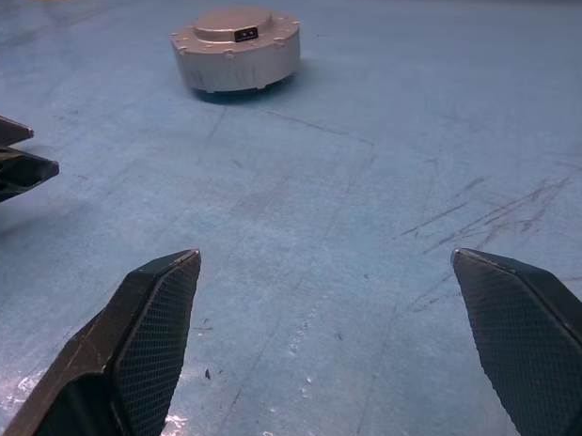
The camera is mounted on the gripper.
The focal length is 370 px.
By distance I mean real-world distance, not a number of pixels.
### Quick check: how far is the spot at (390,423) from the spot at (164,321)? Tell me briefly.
Looks like 7.7 centimeters.

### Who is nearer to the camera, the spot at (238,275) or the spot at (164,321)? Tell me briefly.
the spot at (164,321)

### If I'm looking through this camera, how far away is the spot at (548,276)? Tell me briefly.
Roughly 7.5 centimeters.

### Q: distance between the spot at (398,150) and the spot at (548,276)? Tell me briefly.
Somewhere around 14.8 centimeters.

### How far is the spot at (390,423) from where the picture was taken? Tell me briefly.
Its depth is about 11.0 centimeters.

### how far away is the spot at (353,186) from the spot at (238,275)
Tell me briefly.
About 7.7 centimeters apart.

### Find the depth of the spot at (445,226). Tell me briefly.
Depth: 16.8 centimeters.

